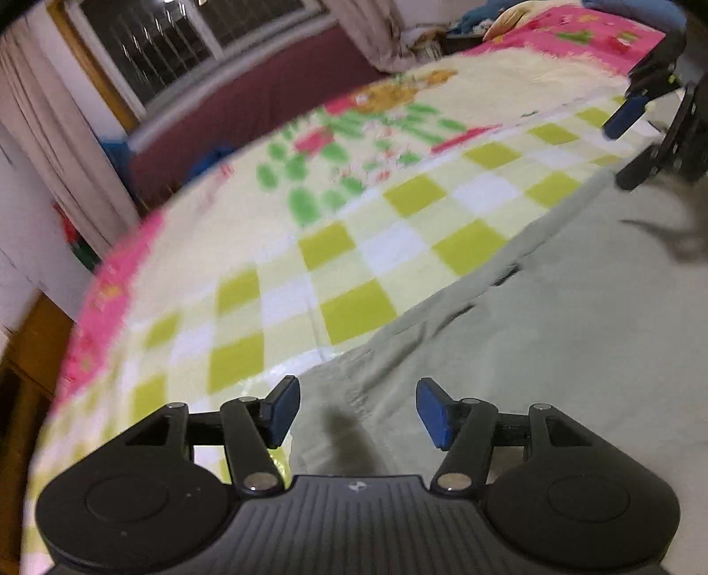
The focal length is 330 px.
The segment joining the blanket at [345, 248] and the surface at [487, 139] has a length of 24 cm.
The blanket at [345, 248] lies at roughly 32 cm from the camera.
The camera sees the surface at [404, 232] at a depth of 30 cm.
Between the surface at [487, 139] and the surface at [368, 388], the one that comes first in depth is the surface at [368, 388].
